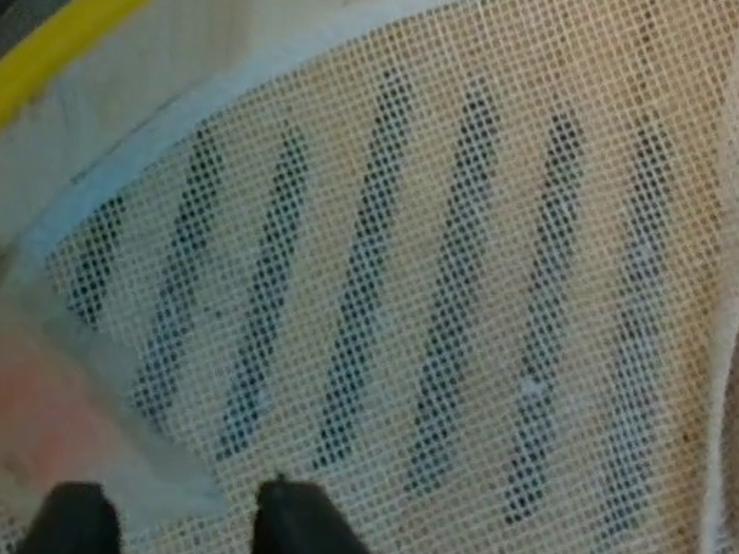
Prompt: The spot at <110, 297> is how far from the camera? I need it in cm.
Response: 21

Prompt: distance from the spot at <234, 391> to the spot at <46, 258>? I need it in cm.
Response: 4

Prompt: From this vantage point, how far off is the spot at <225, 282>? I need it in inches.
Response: 8

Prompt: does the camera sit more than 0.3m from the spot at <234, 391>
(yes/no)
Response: No.

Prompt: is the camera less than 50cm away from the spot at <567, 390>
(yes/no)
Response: Yes.

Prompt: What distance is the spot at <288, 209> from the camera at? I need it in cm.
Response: 22

